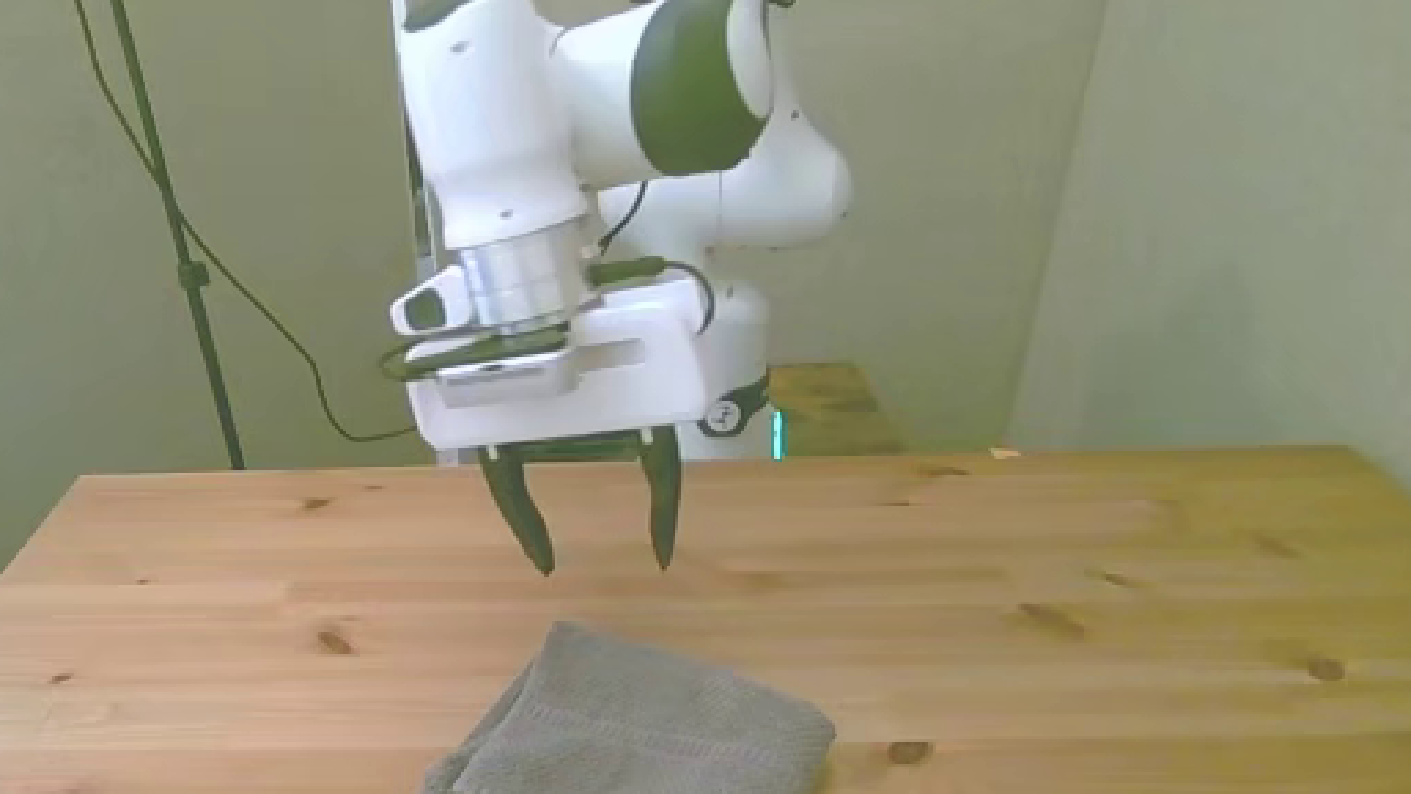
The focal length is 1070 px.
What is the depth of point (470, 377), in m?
0.682
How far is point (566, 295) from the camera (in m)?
0.620
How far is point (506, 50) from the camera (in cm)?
57.2
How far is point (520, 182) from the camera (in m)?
0.594
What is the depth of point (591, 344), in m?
0.636
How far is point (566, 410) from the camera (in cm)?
66.0
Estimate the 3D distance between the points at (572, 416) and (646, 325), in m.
0.078
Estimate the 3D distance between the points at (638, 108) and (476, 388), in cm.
19.1
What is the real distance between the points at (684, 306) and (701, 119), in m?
0.102
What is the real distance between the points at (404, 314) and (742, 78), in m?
0.238
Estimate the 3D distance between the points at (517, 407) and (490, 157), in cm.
15.4
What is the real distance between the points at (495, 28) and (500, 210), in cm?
9.2
